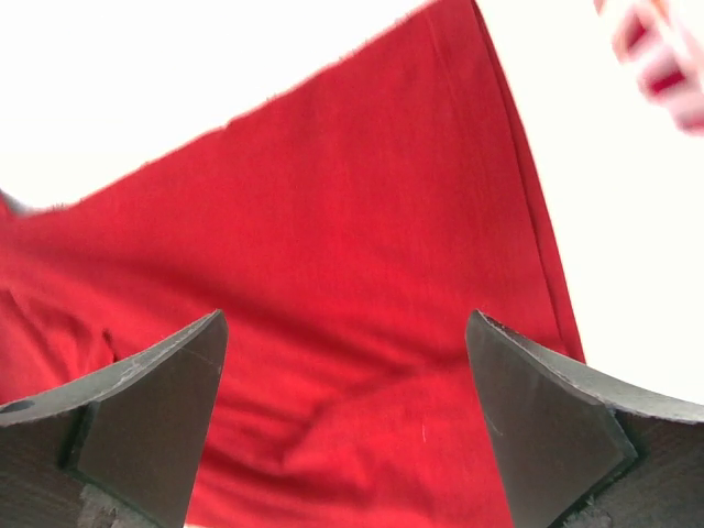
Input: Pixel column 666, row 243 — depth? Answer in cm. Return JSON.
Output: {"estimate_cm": 21.9}
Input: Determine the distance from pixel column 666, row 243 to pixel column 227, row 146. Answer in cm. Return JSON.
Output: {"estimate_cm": 26.5}
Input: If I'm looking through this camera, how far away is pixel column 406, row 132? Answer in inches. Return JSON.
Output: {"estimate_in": 9.8}
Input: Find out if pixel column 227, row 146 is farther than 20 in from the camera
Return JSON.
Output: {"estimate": false}
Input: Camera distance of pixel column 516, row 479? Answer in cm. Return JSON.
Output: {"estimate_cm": 10.8}
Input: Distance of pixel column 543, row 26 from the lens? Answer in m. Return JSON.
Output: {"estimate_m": 0.218}
